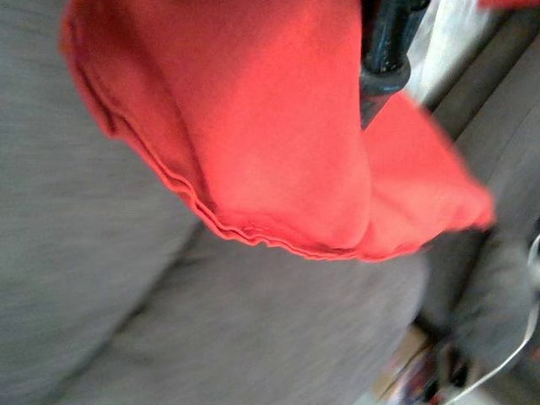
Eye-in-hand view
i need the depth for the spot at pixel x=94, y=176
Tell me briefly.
The spot at pixel x=94, y=176 lies at roughly 238 mm from the camera.
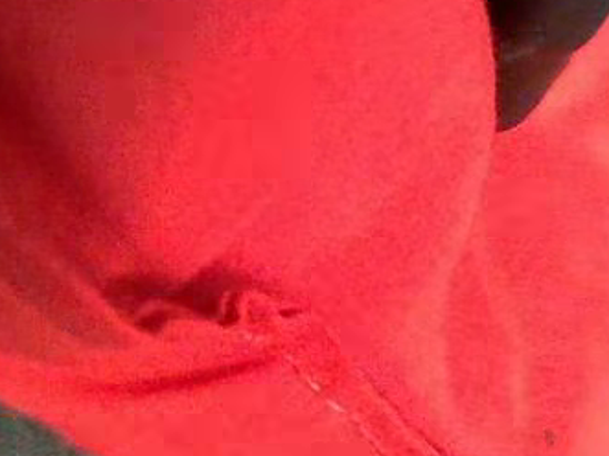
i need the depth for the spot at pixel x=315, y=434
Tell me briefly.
The spot at pixel x=315, y=434 lies at roughly 73 mm from the camera.
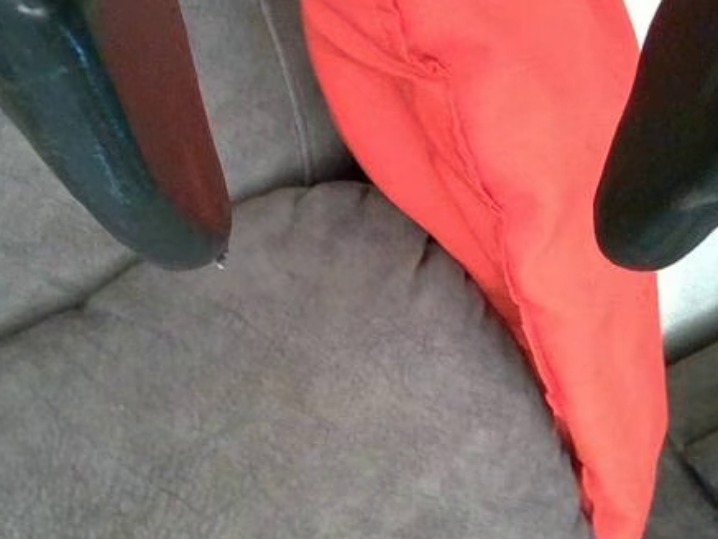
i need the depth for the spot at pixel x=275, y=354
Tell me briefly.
The spot at pixel x=275, y=354 lies at roughly 259 mm from the camera.
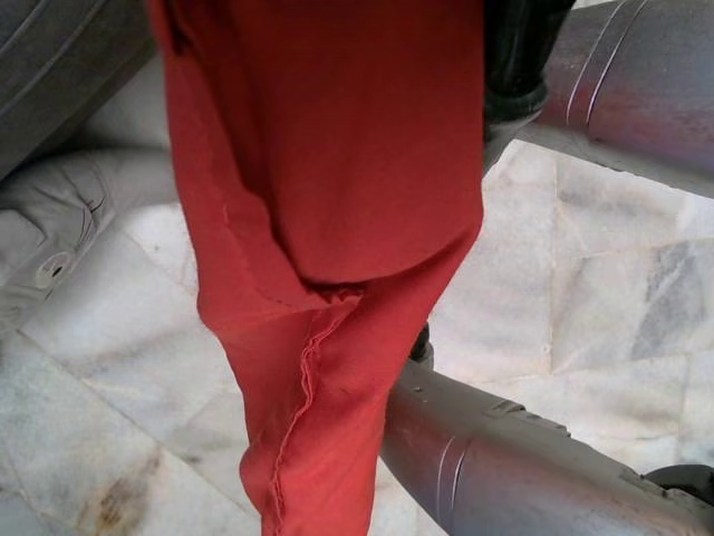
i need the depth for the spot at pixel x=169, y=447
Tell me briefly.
The spot at pixel x=169, y=447 lies at roughly 849 mm from the camera.
